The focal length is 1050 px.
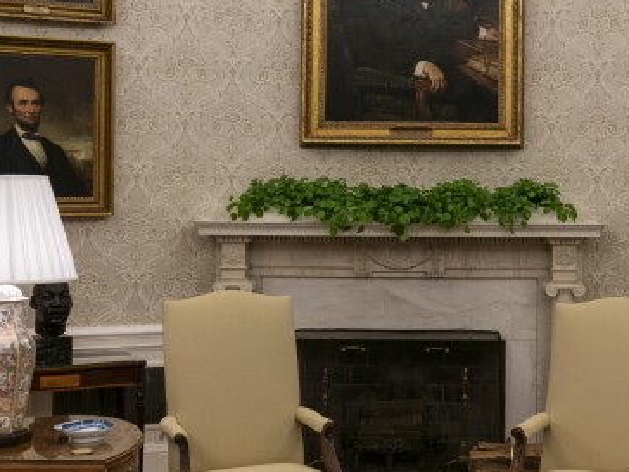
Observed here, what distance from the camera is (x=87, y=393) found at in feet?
20.0

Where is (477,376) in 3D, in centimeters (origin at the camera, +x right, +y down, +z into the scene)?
(94, 80, 595)

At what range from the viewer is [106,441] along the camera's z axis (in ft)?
13.3

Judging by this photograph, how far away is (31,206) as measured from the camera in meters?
3.87

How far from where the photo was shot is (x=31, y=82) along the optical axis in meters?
6.02

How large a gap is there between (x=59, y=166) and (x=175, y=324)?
1.75 meters

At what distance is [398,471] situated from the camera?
598cm

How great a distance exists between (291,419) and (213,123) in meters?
2.18

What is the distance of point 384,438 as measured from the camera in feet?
19.6

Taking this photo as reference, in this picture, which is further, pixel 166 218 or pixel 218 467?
pixel 166 218

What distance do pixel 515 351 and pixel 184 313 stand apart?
2.22m

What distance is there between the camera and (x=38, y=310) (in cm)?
569

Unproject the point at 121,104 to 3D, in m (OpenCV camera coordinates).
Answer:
(-1.12, -0.77, 6.23)

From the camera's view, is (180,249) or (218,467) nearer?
(218,467)

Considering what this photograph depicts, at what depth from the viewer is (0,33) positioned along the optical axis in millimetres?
5958

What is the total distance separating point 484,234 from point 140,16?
2389mm

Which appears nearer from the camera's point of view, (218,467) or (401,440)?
(218,467)

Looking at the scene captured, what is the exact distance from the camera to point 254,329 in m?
4.85

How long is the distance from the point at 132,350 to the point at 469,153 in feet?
7.53

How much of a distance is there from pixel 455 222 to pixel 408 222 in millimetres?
263

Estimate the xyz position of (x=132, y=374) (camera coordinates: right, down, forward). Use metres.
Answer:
(-0.96, 0.73, 5.73)
